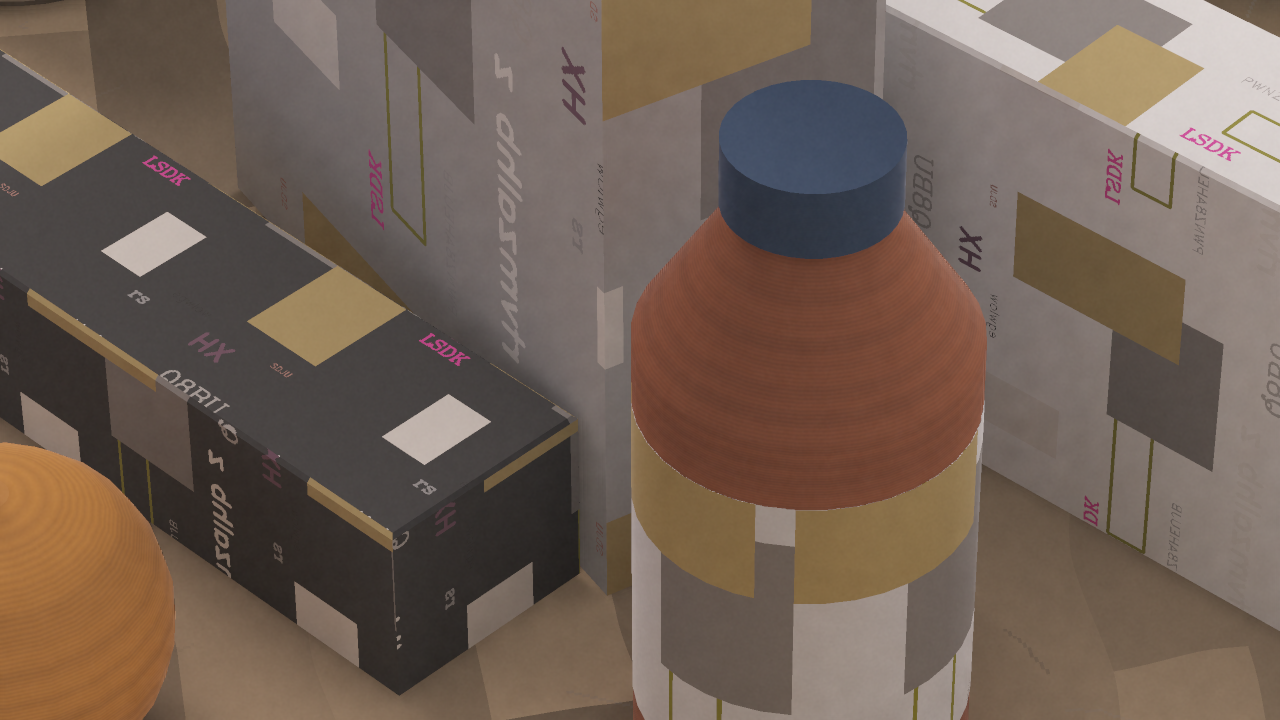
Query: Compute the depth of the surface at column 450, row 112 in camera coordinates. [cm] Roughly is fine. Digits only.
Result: 94
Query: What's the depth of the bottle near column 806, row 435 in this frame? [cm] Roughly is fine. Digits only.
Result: 84
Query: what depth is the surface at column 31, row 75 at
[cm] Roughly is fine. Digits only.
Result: 101
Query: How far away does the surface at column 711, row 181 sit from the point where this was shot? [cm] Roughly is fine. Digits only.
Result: 91
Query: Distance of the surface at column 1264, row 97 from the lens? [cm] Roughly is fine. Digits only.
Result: 91
